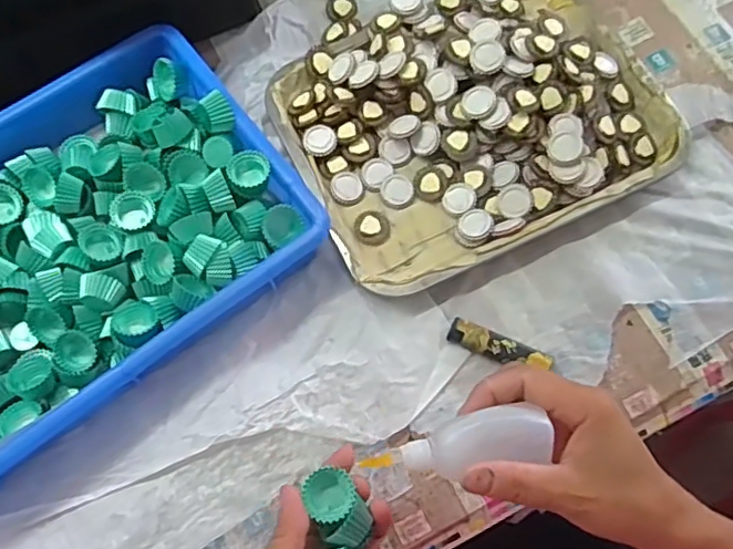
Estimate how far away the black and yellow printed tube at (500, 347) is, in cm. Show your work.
Edge pixels: (449, 328), (553, 368)
Actual span ≈ 8.5 cm
Span in pixels = √((553 - 449)² + (368 - 328)²) = 111 px
Focal length ≈ 650 px
Distance = focal length × actual span / span in pixels = 650 × 8.5 / 111 = 49.8 cm
